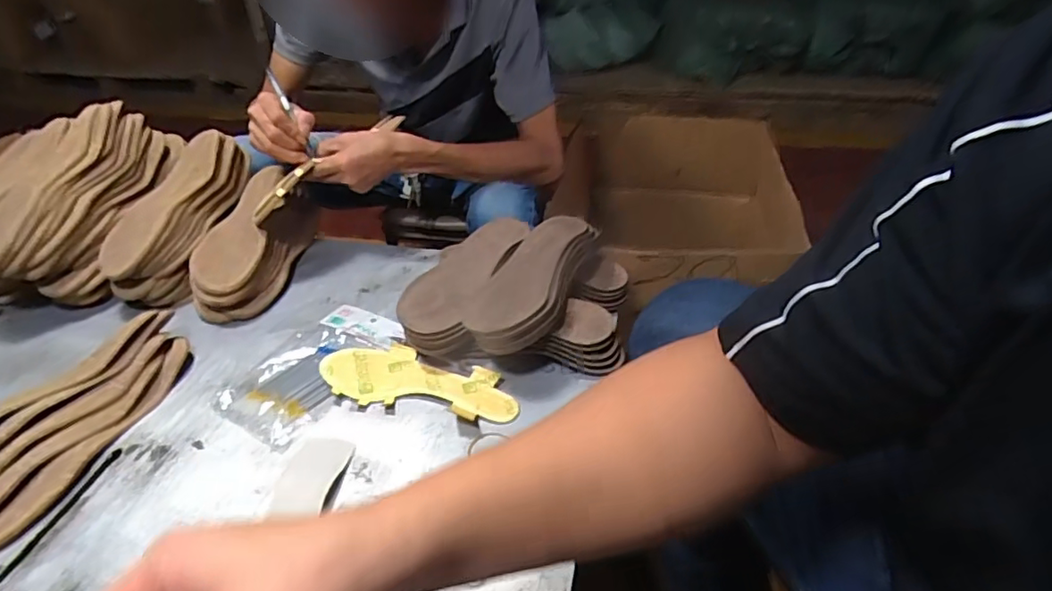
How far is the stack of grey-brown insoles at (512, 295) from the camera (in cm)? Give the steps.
Edges: (401, 295), (626, 295)
Physical size ≈ 26.3 cm
Size in pixels = 626 − 401 = 225 px
Focal length ≈ 590 px
Depth = focal length × physical size ÷ size in pixels = 590 × 26.3 ÷ 225 = 69.0 cm
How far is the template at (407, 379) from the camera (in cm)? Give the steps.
Edges: (319, 373), (517, 401)
Physical size ≈ 21.3 cm
Size in pixels = √((517 − 319)² + (401 − 373)²) = 200 px
Depth = focal length × physical size ÷ size in pixels = 590 × 21.3 ÷ 200 = 62.8 cm
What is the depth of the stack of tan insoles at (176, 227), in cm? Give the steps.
Edges: (215, 130), (127, 301)
Physical size ≈ 25.8 cm
Size in pixels = √((215 − 127)² + (301 − 130)²) = 192 px
Depth = focal length × physical size ÷ size in pixels = 590 × 25.8 ÷ 192 = 79.3 cm
